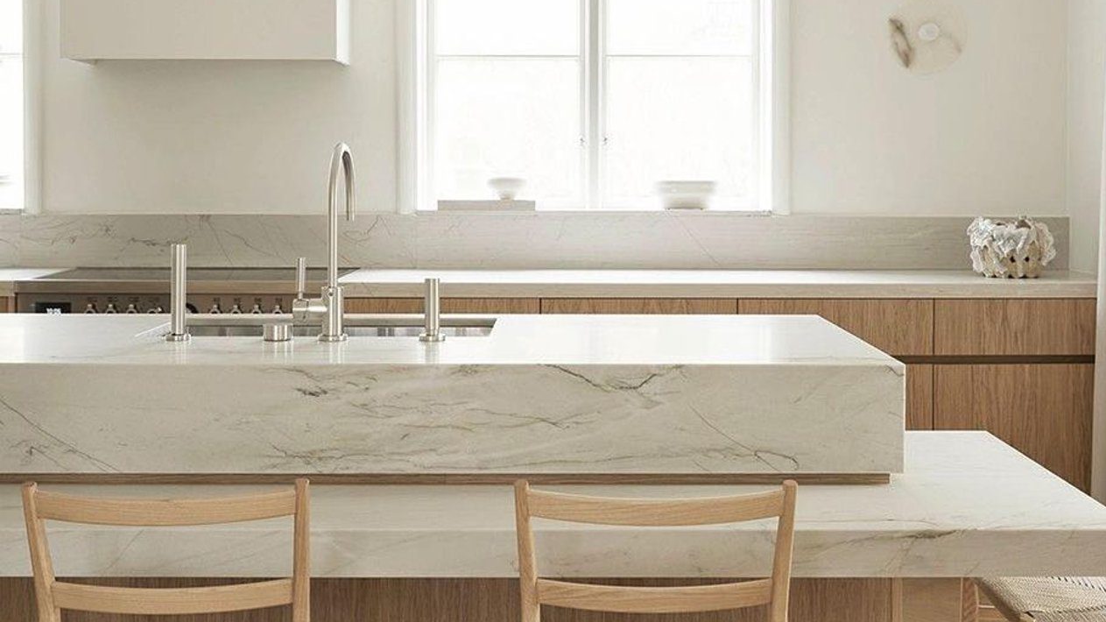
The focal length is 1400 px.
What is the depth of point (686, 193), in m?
5.04
